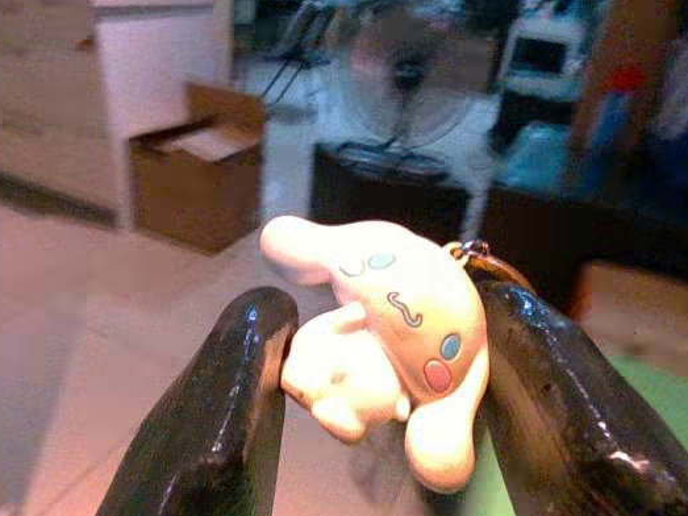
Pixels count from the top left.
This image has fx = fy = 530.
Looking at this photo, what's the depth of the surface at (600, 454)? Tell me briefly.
Relative to the camera, the surface at (600, 454) sits at a depth of 59 millimetres.
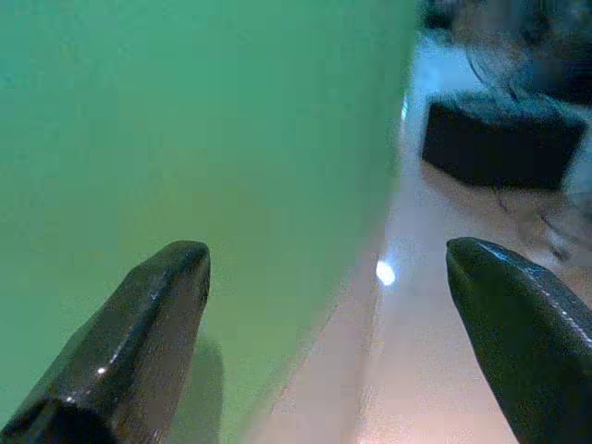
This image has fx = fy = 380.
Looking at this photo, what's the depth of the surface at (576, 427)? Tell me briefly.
Relative to the camera, the surface at (576, 427) sits at a depth of 62 millimetres.
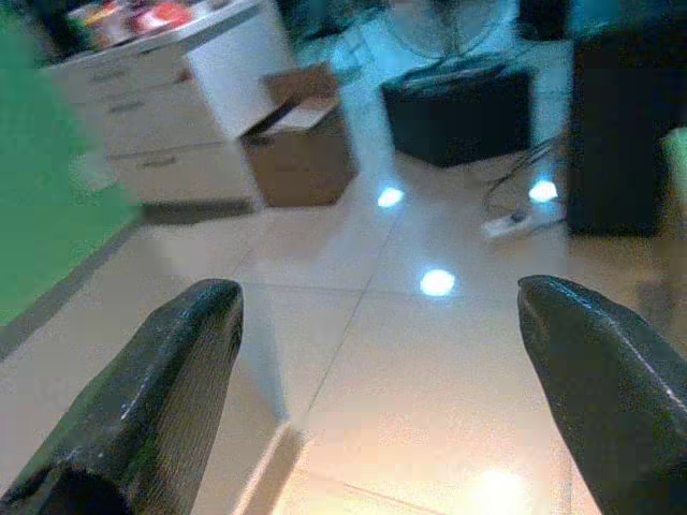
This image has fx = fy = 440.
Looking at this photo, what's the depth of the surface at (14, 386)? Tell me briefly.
Relative to the camera, the surface at (14, 386) sits at a depth of 469 millimetres.
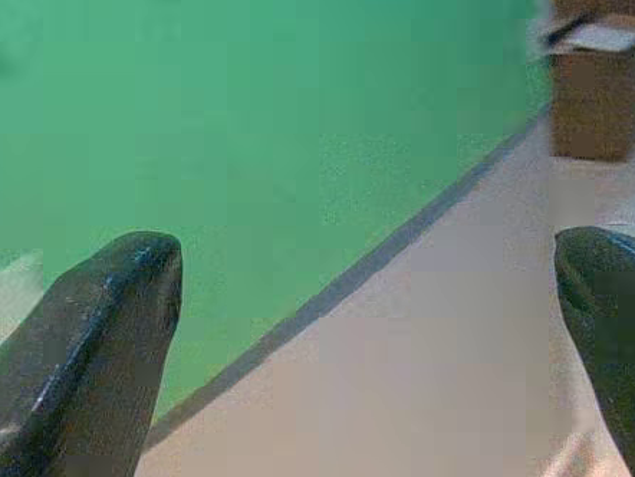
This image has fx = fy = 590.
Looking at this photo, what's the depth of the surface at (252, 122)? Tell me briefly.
Relative to the camera, the surface at (252, 122) sits at a depth of 356 millimetres.
